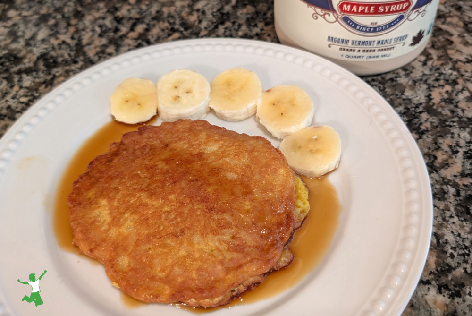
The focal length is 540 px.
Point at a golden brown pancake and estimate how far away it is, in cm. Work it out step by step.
Pixel: (185, 212)
Edge pixels: (70, 214), (302, 216)
Apparent size = √((302 − 70)² + (216 − 214)²) = 232 px
Physical size ≈ 11.6 cm
Distance from the camera = focal length × physical size ÷ apparent size = 540 × 11.6 ÷ 232 = 27.0 cm
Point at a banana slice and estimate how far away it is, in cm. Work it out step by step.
Pixel: (312, 150)
Edge pixels: (282, 153), (340, 148)
Apparent size = √((340 − 282)² + (153 − 148)²) = 58 px
Physical size ≈ 3.2 cm
Distance from the camera = focal length × physical size ÷ apparent size = 540 × 3.2 ÷ 58 = 29.8 cm
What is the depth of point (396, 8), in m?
0.293
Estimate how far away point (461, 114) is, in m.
0.329
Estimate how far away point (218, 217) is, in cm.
26.6
